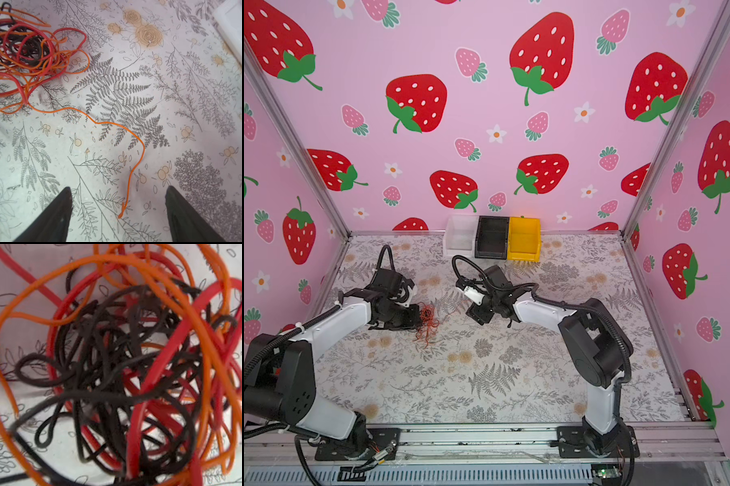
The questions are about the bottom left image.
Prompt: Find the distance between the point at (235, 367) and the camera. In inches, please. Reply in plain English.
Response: Along the camera's viewing axis, the point at (235, 367) is 5.5 in out.

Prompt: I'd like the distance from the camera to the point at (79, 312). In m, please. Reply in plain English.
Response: The point at (79, 312) lies at roughly 0.129 m from the camera.

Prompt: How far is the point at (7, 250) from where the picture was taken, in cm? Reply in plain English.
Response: Looking through the camera, the point at (7, 250) is about 12.3 cm away.

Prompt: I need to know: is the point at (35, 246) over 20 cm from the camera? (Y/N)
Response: N.

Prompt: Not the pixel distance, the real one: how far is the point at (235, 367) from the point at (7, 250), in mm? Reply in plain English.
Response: As the crow flies, the point at (235, 367) to the point at (7, 250) is 103 mm.

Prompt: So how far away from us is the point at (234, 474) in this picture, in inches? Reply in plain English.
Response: The distance between the lens and the point at (234, 474) is 6.8 in.

